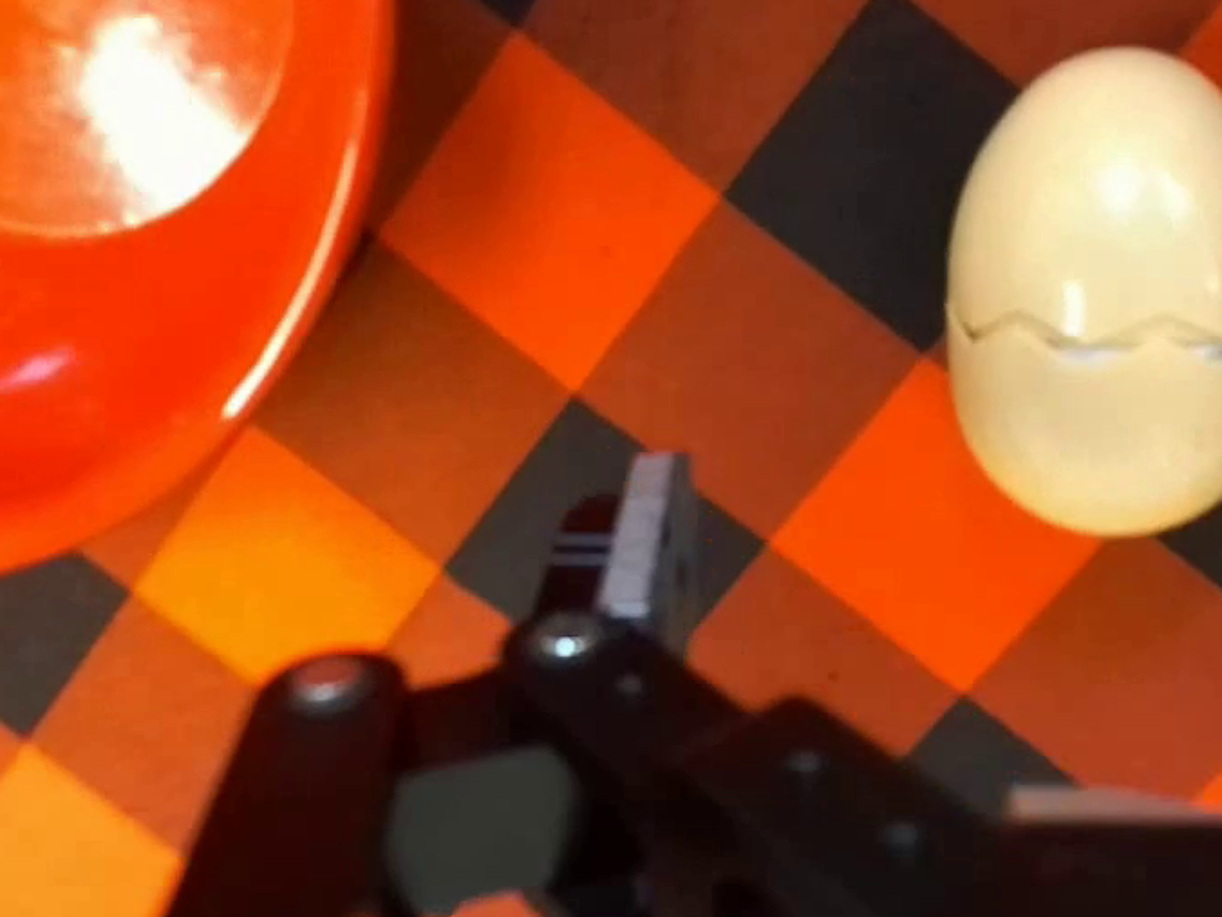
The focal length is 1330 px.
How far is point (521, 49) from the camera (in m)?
0.20
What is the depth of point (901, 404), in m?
0.21
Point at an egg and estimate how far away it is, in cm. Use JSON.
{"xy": [1116, 302], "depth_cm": 16.3}
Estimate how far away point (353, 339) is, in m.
0.22
